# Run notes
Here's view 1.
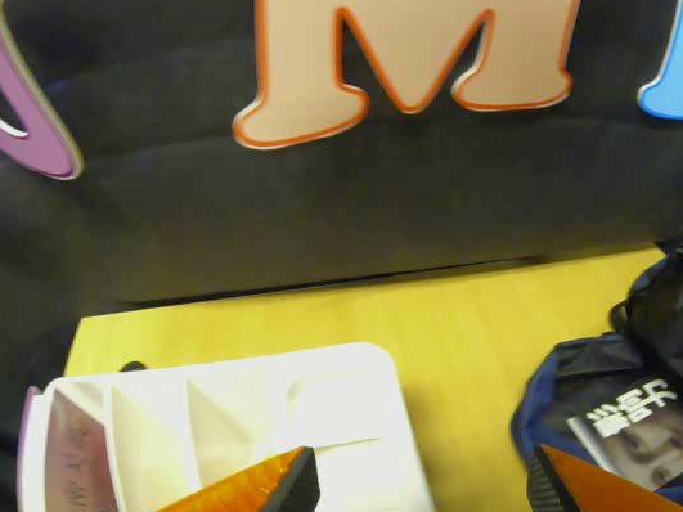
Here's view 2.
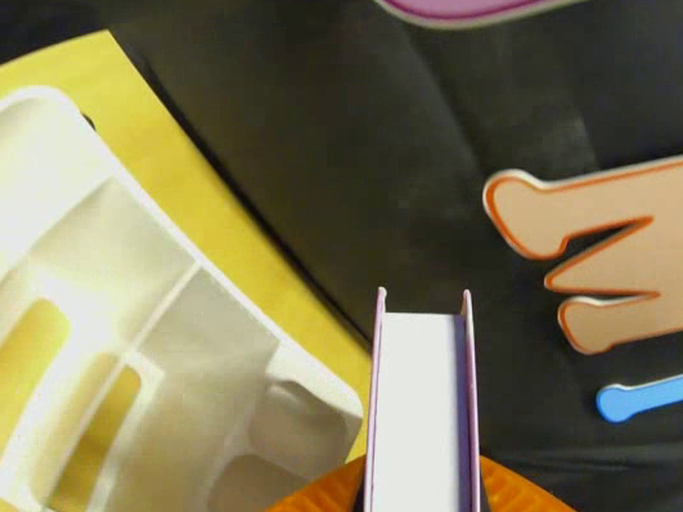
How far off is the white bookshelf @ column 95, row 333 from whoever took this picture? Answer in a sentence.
The white bookshelf @ column 95, row 333 sits about 0.318 metres away.
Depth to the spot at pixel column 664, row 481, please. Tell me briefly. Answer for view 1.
Roughly 0.285 metres.
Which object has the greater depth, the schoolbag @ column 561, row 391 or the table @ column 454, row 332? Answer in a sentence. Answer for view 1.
My answer is the table.
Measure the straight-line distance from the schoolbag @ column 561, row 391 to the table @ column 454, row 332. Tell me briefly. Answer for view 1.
0.188 metres
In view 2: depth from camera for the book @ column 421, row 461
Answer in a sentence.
The depth is 0.109 metres.
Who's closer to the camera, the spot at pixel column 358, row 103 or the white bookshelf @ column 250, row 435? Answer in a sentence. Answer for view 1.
That would be the spot at pixel column 358, row 103.
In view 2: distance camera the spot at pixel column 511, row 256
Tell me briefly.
Depth: 0.393 metres.
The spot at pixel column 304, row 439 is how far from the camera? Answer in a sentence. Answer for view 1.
I'd say 0.306 metres.
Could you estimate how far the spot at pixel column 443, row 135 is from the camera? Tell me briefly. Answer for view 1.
0.409 metres, roughly.
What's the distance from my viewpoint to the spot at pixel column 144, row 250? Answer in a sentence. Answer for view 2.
The depth is 0.250 metres.
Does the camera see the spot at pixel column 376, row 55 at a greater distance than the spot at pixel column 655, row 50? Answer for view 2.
yes
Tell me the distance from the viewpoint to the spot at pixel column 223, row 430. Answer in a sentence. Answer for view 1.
It's 0.403 metres away.
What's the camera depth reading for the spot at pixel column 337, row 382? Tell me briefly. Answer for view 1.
Estimated at 0.344 metres.
